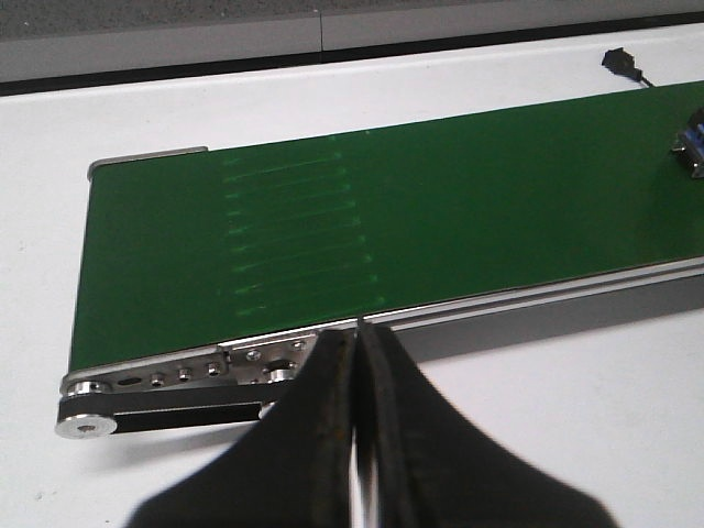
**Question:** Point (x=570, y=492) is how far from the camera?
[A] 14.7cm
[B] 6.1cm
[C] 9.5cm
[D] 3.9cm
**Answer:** B

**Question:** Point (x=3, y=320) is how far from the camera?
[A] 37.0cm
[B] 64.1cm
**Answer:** A

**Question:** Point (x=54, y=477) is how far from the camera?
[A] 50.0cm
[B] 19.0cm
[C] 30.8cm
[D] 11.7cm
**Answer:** C

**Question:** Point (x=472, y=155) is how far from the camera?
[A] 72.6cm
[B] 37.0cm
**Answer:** B

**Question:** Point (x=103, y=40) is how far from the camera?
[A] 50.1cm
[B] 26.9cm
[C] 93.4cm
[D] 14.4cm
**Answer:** A

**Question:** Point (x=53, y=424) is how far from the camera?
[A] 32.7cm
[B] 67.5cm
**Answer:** A

